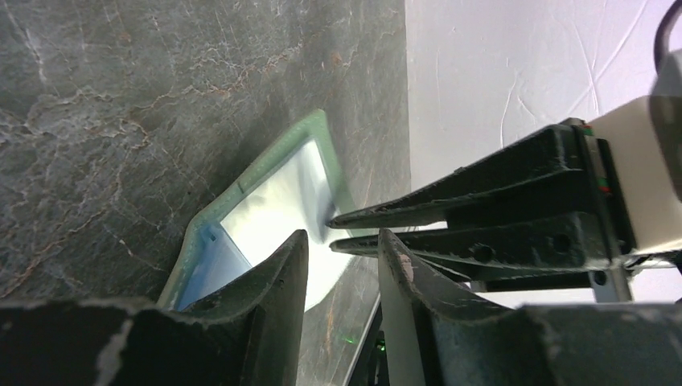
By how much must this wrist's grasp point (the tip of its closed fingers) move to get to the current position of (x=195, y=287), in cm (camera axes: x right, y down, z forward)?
(-5.8, 1.8, -1.2)

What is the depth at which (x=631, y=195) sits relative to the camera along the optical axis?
138 millimetres

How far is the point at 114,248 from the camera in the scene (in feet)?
0.35

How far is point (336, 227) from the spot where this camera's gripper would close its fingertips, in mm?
52

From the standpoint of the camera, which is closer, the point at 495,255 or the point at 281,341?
the point at 281,341

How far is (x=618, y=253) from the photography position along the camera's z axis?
0.13 meters

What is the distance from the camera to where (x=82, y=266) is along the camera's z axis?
98mm

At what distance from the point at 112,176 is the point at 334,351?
0.778ft

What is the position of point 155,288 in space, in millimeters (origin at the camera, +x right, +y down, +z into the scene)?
(-67, 33, 121)

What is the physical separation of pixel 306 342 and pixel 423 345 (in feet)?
0.64

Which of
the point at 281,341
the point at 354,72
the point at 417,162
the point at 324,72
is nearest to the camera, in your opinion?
the point at 281,341

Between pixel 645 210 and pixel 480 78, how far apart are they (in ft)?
1.33

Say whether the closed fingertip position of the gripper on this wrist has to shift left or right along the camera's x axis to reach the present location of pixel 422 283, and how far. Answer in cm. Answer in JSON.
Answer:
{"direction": "right", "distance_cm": 2.1}

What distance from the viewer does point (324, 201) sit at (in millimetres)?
214

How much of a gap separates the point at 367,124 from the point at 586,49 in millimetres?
324

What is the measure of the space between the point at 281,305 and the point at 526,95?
508 mm

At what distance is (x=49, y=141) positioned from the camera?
0.291 feet

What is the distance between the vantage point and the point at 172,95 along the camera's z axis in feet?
0.40

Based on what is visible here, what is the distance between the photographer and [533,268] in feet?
0.47

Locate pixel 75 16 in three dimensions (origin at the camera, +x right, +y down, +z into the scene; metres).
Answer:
(-0.073, -0.048, 0.092)

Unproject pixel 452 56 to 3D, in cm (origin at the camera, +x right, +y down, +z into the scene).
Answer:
(15.0, -19.5, 49.2)

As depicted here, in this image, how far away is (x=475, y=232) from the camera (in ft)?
0.53

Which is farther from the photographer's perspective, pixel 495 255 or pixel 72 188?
pixel 495 255

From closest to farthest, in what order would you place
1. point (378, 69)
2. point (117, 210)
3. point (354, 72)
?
point (117, 210) < point (354, 72) < point (378, 69)

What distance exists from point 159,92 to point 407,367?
0.375 feet

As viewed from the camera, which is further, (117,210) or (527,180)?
(527,180)

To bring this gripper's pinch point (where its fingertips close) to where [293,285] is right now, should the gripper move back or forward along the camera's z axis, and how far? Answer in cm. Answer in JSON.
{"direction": "back", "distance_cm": 4.7}
